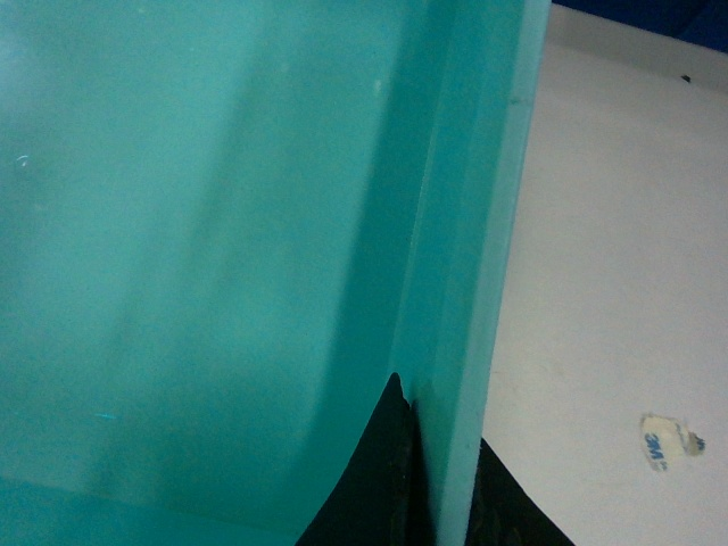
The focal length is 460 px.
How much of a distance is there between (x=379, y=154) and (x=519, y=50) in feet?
0.37

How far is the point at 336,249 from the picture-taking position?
173 millimetres

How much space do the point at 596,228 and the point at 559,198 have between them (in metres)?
0.03

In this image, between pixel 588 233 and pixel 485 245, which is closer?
pixel 485 245

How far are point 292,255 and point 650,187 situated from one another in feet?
0.74

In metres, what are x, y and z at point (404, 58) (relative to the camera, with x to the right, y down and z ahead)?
(0.013, -0.094, 0.190)

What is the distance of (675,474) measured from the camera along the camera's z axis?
0.735 ft

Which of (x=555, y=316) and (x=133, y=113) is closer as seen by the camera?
(x=133, y=113)

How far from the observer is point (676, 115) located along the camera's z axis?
0.935 ft

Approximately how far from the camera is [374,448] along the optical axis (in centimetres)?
7.3

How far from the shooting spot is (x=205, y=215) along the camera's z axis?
0.570 feet

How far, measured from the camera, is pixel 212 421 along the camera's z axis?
160mm

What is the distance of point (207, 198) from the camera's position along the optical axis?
17.4 cm

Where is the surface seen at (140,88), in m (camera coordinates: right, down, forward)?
(-0.092, -0.078, 0.181)

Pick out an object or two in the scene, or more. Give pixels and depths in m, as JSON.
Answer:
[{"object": "small white sticker", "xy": [670, 440], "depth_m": 0.228}]

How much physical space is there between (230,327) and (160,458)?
5.2cm

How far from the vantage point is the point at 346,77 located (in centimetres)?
18.6
